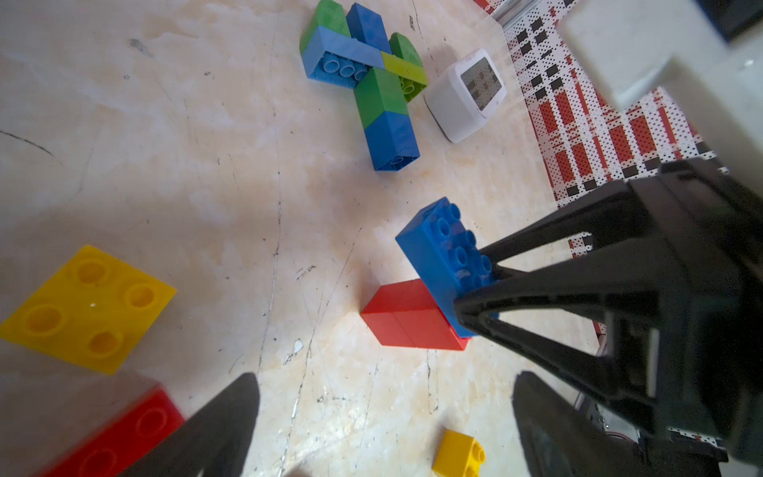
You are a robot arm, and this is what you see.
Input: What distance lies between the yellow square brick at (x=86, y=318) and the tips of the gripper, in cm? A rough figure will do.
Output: 10
